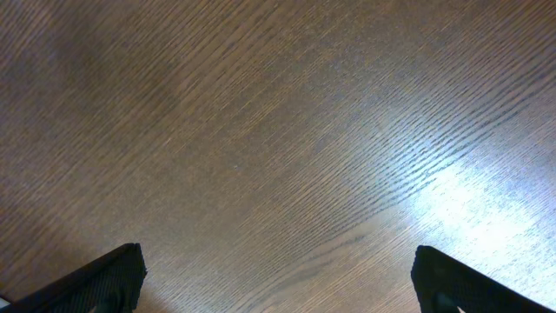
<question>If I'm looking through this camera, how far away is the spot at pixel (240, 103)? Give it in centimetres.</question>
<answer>~20.5cm</answer>
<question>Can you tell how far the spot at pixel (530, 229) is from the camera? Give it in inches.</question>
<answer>~10.0in</answer>
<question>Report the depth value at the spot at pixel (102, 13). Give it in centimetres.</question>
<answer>~18.3cm</answer>
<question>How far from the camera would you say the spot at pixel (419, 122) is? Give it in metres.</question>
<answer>~0.218m</answer>
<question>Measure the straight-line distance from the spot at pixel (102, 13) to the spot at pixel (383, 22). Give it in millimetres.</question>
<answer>~190mm</answer>
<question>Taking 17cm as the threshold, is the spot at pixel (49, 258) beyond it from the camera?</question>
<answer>Yes</answer>
